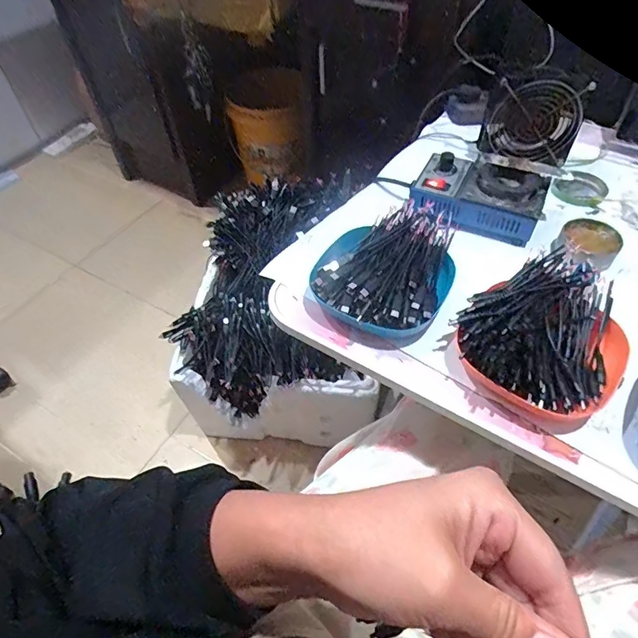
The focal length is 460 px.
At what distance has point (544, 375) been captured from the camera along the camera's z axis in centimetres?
39.2

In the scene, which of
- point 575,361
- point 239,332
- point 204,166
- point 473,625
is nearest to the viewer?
point 473,625

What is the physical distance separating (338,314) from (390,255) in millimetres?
85

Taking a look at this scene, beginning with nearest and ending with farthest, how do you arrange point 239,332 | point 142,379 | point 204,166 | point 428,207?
point 428,207 → point 239,332 → point 142,379 → point 204,166

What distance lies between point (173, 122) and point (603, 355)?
1312 millimetres

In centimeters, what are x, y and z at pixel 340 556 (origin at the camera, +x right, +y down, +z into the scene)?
(0.9, 9.6, 18.7)

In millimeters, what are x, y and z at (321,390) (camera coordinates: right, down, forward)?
(5, 119, 770)

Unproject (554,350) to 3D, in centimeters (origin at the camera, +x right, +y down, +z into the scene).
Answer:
(21.0, 2.8, 41.2)

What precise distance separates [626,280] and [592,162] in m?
0.230

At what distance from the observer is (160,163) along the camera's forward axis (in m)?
1.501

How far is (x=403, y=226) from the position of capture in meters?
0.509

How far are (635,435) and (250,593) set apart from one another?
34.4cm

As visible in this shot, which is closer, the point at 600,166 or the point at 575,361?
the point at 575,361

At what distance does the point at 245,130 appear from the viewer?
1.296 m

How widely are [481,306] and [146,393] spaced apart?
840mm

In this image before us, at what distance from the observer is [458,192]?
21.78 inches

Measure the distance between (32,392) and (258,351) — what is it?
58.4cm

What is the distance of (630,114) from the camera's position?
25.17 inches

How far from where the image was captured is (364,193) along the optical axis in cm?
62.4

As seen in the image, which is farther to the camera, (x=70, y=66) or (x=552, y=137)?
(x=70, y=66)

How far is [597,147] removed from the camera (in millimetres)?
669

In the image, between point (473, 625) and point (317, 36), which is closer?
point (473, 625)

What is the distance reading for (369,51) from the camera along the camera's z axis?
814 mm
